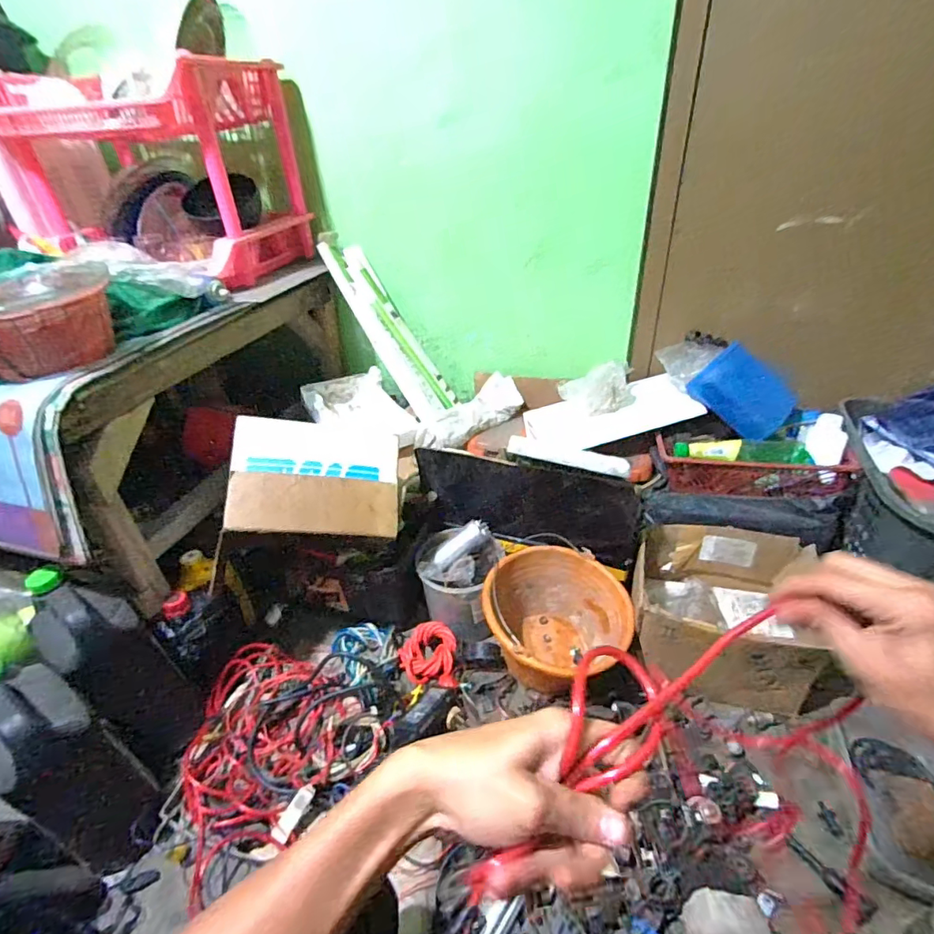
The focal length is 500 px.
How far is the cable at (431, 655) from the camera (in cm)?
93.7
